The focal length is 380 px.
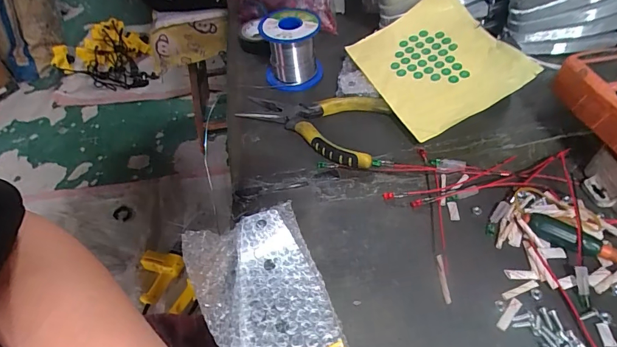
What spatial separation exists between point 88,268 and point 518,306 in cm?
28.8

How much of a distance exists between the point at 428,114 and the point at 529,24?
17.9 cm

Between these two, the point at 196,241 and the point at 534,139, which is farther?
the point at 534,139

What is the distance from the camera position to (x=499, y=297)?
0.260 metres

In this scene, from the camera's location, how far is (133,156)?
1.593 meters

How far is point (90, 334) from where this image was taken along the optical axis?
202 mm

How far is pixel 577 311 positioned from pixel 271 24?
0.383 metres

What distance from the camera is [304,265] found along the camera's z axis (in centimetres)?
26.5

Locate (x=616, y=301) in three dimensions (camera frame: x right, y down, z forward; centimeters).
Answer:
(20.8, 8.6, 25.5)

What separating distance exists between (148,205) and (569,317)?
4.475ft

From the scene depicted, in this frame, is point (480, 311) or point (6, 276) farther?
point (480, 311)

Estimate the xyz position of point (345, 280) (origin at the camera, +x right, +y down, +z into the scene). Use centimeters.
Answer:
(2.7, 7.9, 27.7)

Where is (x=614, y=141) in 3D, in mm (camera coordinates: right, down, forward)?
(232, -24, 287)

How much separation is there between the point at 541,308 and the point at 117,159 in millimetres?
1693

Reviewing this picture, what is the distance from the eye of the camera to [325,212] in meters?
0.316

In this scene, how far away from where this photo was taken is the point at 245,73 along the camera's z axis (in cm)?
45.7

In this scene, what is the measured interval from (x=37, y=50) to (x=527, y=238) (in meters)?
2.633

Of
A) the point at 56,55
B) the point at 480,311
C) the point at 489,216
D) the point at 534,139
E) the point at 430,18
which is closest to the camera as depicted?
the point at 480,311

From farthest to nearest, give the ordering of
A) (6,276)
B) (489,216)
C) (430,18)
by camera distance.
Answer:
(430,18) > (489,216) > (6,276)

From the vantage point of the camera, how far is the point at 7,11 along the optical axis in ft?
6.490

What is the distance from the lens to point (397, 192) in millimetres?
323

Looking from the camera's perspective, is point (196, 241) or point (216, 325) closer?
point (216, 325)

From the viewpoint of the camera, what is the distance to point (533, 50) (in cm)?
44.2
